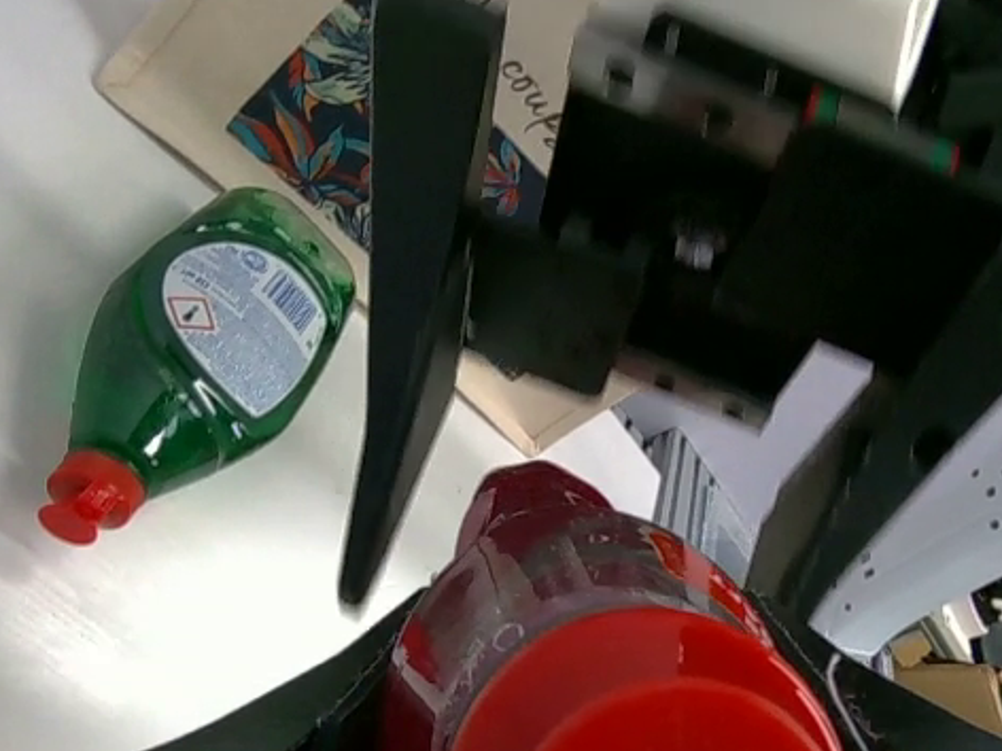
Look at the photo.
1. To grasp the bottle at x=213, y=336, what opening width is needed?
3.3 in
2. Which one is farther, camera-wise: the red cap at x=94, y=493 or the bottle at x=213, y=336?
the bottle
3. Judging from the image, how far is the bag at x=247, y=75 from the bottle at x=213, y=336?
6.4 in
